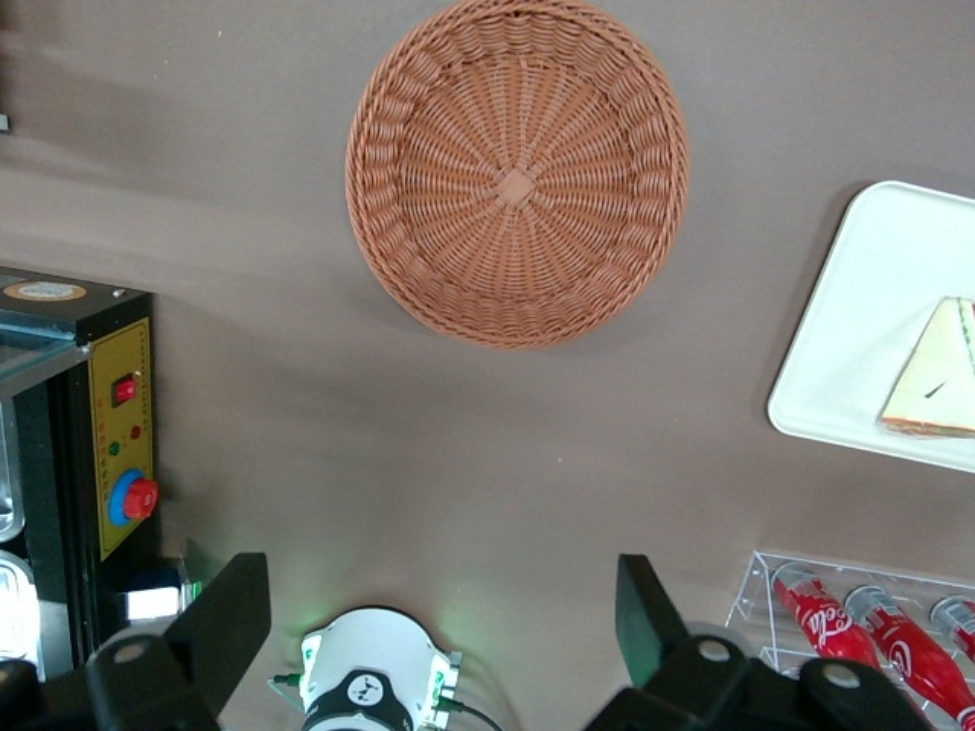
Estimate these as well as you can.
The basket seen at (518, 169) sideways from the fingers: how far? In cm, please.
3.9 cm right

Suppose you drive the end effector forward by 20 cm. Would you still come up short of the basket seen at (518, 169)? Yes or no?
yes

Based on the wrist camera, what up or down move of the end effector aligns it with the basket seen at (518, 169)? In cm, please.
17.3 cm up

